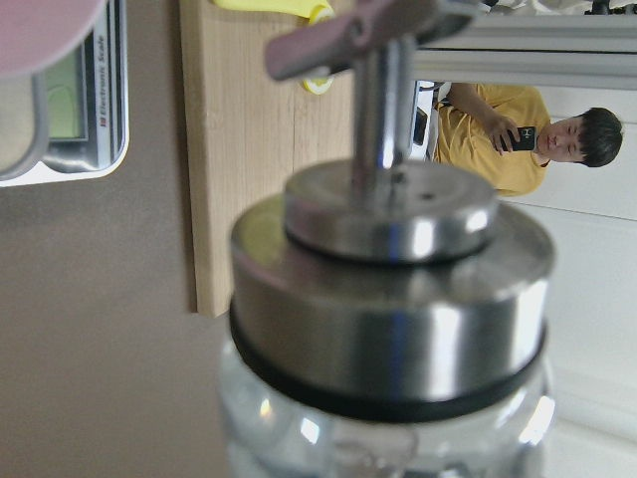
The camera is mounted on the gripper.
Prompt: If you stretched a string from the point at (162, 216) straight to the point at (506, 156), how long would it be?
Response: About 174.0 cm apart.

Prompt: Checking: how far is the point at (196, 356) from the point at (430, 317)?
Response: My estimate is 21.7 cm.

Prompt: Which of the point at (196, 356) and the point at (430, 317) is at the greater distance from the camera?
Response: The point at (196, 356) sits farther back.

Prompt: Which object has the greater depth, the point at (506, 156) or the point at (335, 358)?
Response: the point at (506, 156)

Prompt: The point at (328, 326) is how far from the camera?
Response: It's 20.4 cm away.

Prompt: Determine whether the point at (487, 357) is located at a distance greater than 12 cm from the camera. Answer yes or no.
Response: yes

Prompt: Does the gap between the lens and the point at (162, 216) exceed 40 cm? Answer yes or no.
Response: no

